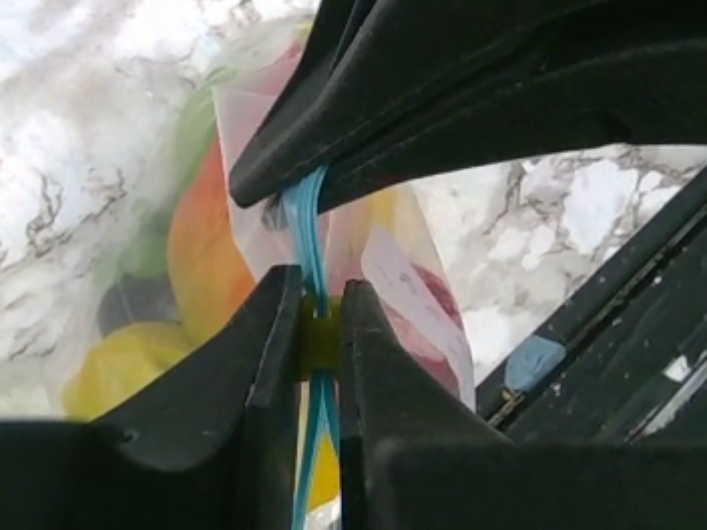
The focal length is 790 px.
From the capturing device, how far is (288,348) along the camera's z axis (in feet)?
0.355

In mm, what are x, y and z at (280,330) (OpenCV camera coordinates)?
(-10, 9, 113)

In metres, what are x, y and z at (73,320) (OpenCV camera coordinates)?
(-0.125, 0.024, 0.352)

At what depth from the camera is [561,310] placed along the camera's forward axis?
1.436 ft

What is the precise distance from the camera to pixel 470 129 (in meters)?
0.116

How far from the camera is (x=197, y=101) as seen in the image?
35.9 centimetres

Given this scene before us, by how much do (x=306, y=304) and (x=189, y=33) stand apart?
0.262 meters

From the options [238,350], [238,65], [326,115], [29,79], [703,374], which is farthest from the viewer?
[703,374]

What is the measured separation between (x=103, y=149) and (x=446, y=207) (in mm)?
172

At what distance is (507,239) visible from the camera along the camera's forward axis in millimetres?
421

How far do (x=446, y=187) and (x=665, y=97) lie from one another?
316 mm

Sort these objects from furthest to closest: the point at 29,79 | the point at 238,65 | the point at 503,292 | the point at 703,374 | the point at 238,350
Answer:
the point at 703,374
the point at 503,292
the point at 238,65
the point at 29,79
the point at 238,350

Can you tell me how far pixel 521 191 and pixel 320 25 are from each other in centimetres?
28.6

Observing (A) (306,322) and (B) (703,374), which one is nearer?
(A) (306,322)

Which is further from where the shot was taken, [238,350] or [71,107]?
[71,107]

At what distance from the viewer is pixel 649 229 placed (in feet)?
1.488

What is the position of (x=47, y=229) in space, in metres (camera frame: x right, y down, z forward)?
(-0.135, -0.016, 0.345)

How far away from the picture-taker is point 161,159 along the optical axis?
0.358m

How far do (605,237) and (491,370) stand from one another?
10.0cm

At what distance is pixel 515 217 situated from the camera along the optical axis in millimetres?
422

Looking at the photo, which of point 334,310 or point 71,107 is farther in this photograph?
point 71,107

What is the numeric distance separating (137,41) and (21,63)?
51 millimetres

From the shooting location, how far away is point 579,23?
9.6 centimetres
